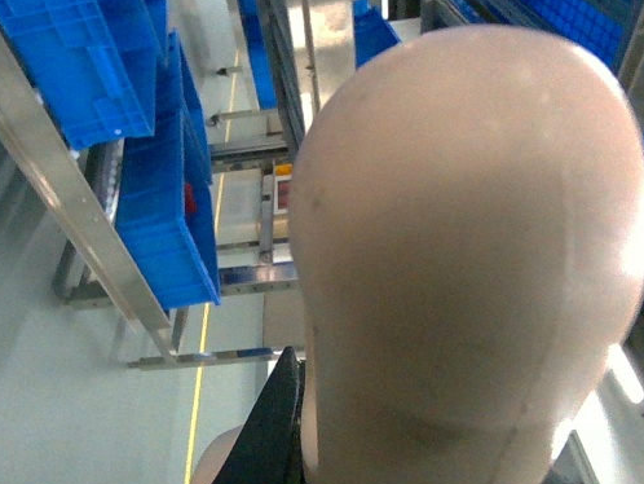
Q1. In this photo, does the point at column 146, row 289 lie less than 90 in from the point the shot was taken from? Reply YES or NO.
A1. YES.

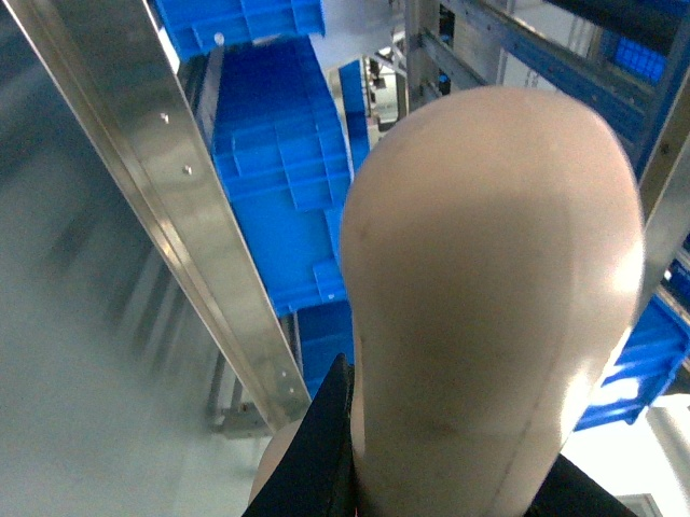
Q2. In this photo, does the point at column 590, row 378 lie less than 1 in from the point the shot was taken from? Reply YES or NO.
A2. NO.

